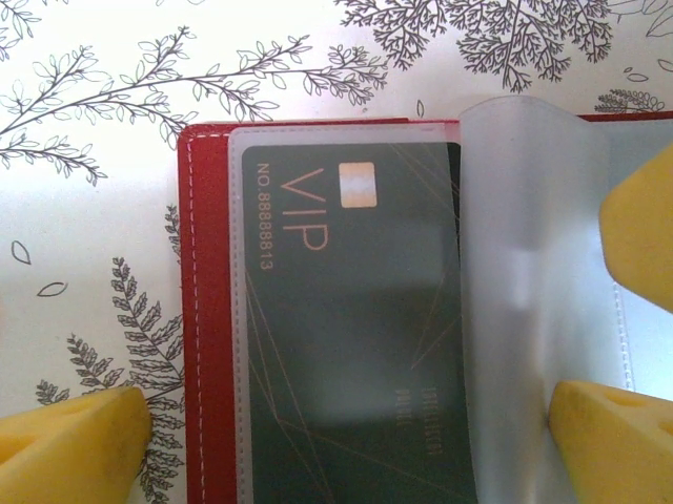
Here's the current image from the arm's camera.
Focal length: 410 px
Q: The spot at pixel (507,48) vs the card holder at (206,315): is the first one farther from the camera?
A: yep
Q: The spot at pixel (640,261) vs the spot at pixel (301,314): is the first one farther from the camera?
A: nope
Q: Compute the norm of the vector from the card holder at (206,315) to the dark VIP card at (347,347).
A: 34 millimeters
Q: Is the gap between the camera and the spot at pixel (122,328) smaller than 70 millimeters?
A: nope
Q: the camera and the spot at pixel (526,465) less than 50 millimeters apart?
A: nope
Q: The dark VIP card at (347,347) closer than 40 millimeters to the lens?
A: nope
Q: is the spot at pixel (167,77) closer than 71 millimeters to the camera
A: nope
